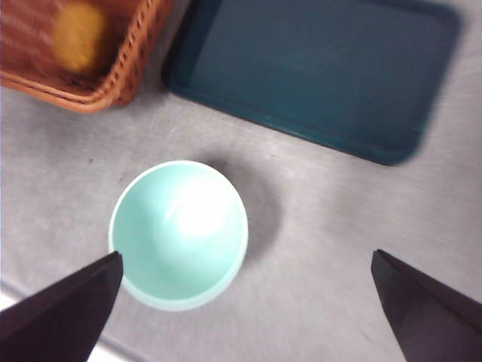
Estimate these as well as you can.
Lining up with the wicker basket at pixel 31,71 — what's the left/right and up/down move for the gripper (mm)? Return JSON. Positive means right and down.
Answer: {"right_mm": -244, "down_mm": -47}
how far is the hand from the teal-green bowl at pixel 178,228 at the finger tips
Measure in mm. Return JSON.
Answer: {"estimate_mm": 223}
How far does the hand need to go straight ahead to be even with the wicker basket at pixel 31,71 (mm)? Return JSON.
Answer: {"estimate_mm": 301}
